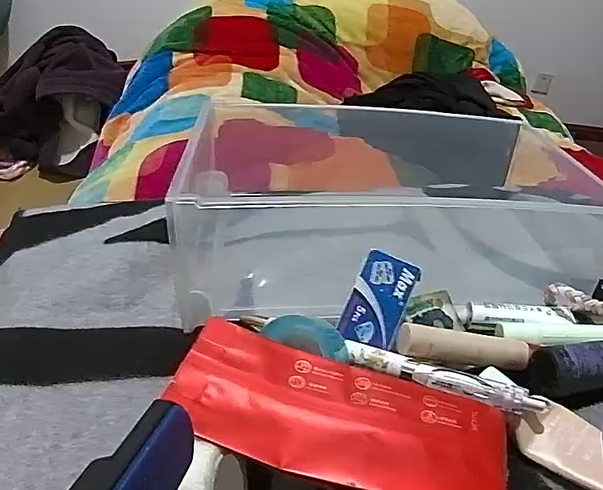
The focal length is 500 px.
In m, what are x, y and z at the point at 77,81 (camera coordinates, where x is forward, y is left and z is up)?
(0.868, 0.450, 0.315)

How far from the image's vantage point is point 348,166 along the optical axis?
0.381 meters

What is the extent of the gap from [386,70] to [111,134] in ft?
1.745

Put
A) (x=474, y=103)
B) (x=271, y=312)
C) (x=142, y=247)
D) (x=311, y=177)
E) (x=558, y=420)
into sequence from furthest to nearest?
(x=474, y=103), (x=311, y=177), (x=142, y=247), (x=271, y=312), (x=558, y=420)

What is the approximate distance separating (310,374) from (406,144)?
0.244m

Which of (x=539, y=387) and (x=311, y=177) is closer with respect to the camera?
(x=539, y=387)

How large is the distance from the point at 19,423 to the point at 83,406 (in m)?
0.034

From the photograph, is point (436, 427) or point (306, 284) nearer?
point (436, 427)

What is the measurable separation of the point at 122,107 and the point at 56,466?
748 millimetres

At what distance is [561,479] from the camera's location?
0.559 feet

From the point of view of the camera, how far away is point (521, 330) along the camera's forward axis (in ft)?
0.772

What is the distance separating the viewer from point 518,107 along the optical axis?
876 millimetres

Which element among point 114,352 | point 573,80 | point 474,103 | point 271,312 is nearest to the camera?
point 114,352

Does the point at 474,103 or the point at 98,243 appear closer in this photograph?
the point at 98,243

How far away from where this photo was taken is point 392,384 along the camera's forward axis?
181mm

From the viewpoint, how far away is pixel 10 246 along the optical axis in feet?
1.047

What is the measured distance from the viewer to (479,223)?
23.6 cm

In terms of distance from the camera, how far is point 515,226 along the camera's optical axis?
0.238 meters

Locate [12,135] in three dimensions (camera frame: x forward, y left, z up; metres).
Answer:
(0.883, 0.607, 0.224)

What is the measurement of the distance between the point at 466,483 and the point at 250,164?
0.285 metres

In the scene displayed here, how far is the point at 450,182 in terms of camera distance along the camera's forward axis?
1.286ft

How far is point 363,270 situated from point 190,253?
83 millimetres

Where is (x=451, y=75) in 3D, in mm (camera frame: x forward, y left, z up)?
(914, -287, 341)
